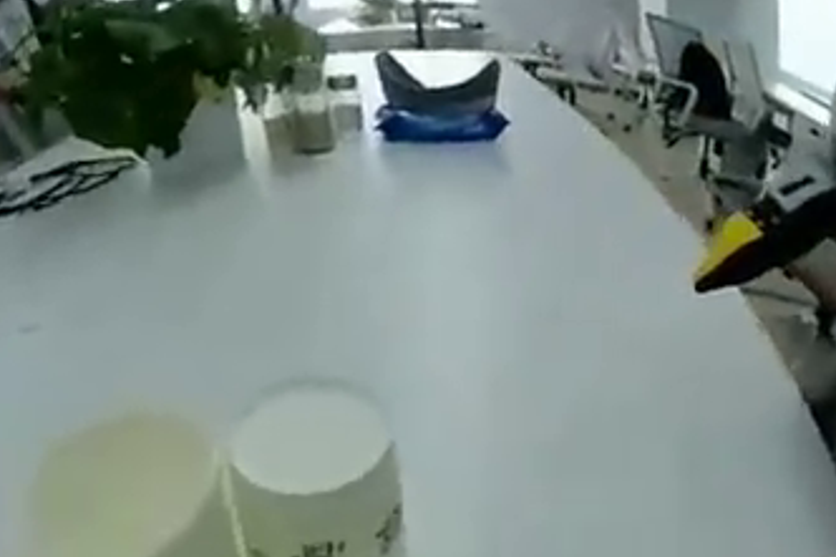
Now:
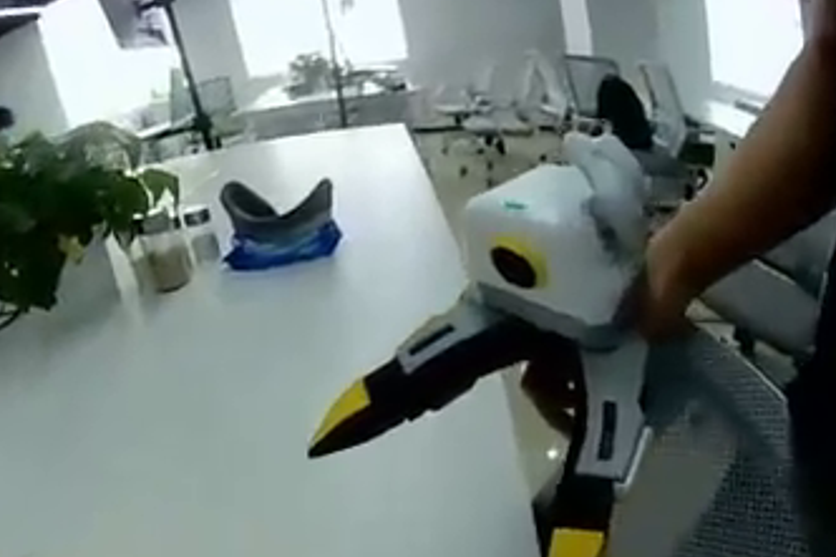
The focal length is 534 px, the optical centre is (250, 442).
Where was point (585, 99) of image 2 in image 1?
[668, 61]
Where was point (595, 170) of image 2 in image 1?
moved
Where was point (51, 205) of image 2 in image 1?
[193, 30]
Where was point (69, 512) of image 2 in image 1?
[258, 363]
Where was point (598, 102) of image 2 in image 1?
[681, 65]
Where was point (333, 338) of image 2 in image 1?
[541, 210]
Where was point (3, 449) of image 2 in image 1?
[128, 296]
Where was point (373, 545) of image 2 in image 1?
[687, 421]
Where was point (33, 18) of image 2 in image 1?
out of view
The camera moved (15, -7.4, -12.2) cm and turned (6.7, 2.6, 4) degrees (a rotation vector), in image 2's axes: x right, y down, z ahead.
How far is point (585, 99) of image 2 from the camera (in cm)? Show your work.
Same point in image 1: (668, 61)
Lens distortion: too large to triangulate
Depth ≈ 193.3 cm
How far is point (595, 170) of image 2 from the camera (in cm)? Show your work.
Same point in image 1: it moved, so can't triangulate
Depth ≈ 15.4 cm
